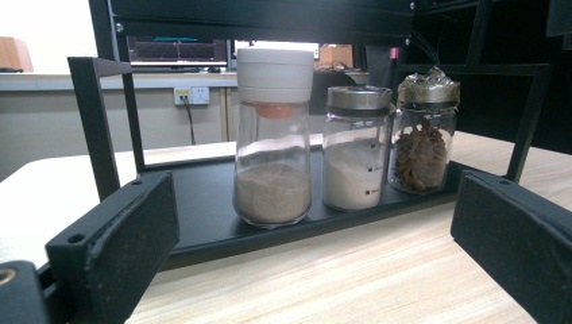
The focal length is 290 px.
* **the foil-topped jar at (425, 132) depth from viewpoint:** 32.3cm
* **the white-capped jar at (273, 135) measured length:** 13.8cm
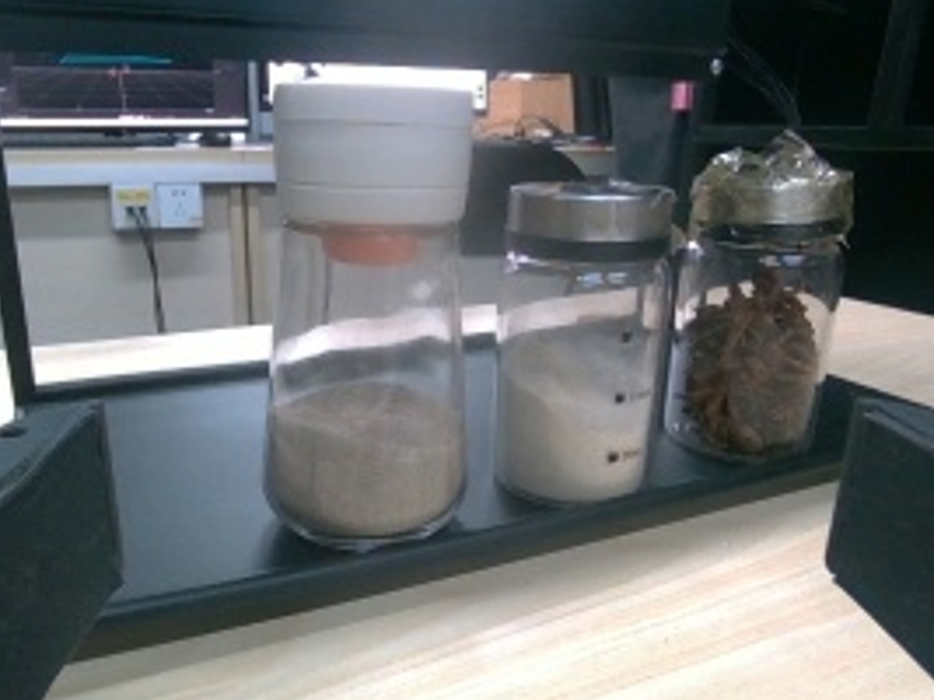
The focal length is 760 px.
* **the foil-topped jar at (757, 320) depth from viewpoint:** 32.4cm
